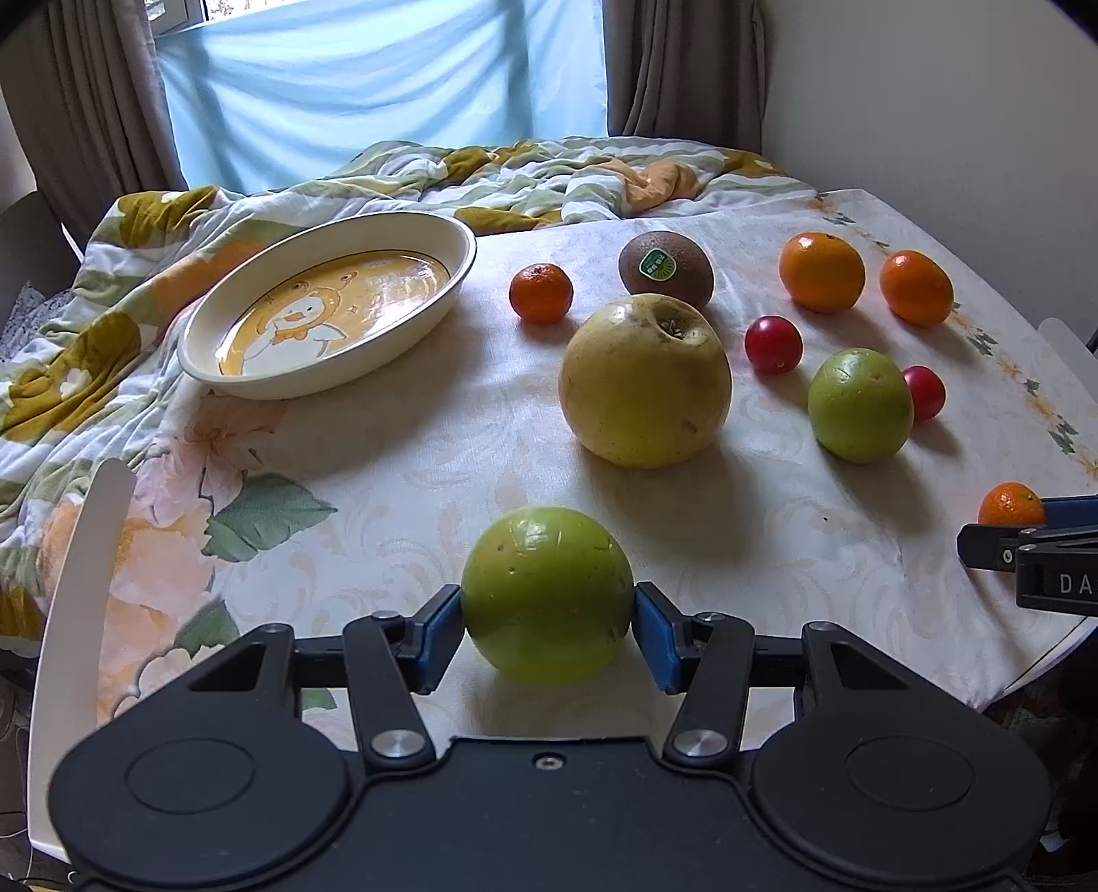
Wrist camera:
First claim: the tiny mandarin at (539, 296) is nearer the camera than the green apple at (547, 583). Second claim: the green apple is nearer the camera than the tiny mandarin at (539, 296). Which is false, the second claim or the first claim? the first claim
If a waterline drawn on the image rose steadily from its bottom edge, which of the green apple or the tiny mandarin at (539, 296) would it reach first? the green apple
